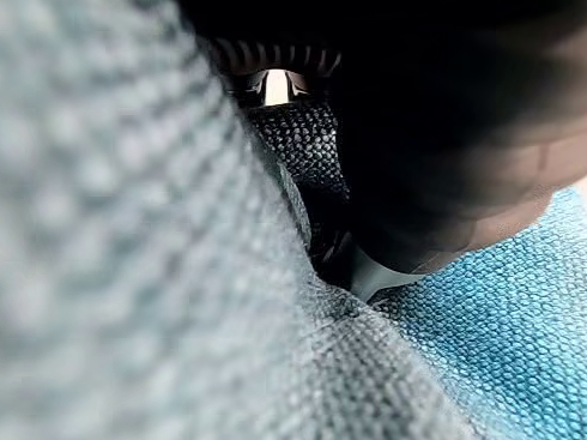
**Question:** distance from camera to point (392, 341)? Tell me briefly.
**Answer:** The distance from the camera to point (392, 341) is 3.0 inches.

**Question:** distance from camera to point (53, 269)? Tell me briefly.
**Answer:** The distance from the camera to point (53, 269) is 1.4 inches.

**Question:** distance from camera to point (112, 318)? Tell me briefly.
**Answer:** The distance from the camera to point (112, 318) is 1.5 inches.

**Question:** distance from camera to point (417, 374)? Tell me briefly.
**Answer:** The distance from the camera to point (417, 374) is 2.8 inches.

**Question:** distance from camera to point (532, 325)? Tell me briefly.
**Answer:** The distance from the camera to point (532, 325) is 3.6 inches.

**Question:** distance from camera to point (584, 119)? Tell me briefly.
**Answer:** The distance from the camera to point (584, 119) is 2.2 inches.

